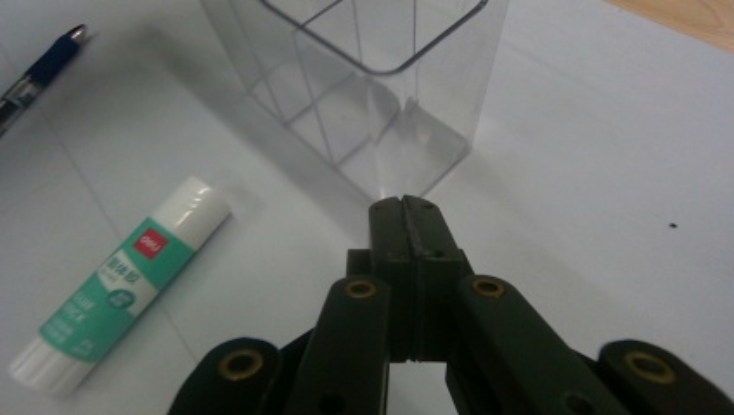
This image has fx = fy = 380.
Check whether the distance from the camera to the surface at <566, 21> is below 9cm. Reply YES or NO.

NO

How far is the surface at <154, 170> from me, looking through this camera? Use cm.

20cm, roughly.

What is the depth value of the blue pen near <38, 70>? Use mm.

Approximately 240mm.

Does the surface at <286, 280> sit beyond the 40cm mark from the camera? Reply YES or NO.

NO

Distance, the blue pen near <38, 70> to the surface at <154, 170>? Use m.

They're about 0.12m apart.

